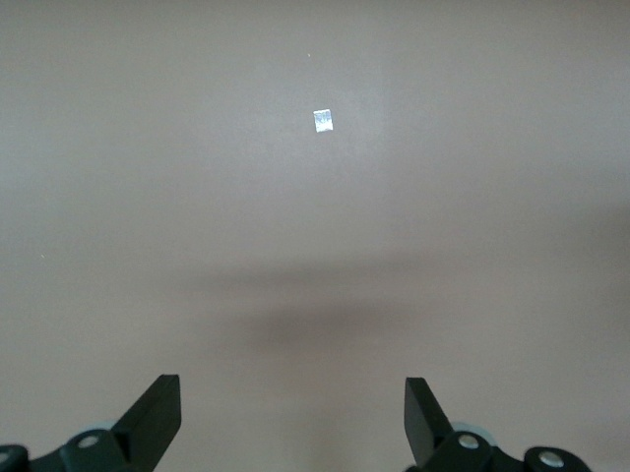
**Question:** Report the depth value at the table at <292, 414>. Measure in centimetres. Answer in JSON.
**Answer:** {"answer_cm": 62.5}

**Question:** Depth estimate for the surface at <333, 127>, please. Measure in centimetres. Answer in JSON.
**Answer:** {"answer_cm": 55.7}

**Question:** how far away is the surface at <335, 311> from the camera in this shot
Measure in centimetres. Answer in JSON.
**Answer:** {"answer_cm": 59.8}

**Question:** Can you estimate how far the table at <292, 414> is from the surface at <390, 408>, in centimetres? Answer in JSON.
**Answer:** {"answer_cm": 16.0}

